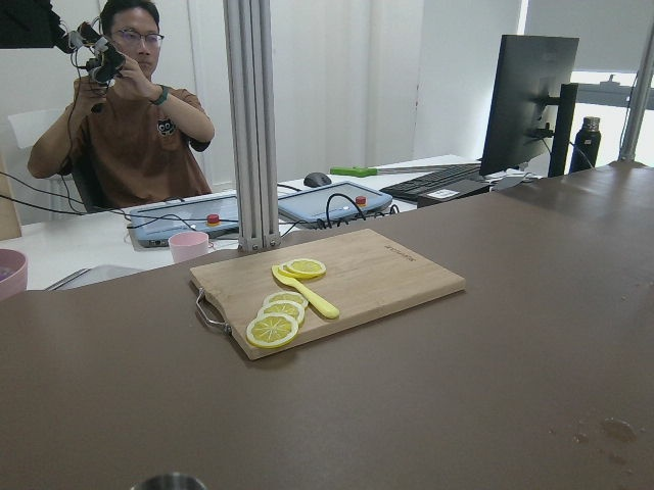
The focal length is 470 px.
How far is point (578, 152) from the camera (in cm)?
137.6
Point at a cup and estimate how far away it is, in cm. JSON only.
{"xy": [187, 245], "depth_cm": 88.6}
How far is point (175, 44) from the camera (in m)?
2.44
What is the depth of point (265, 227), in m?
0.79
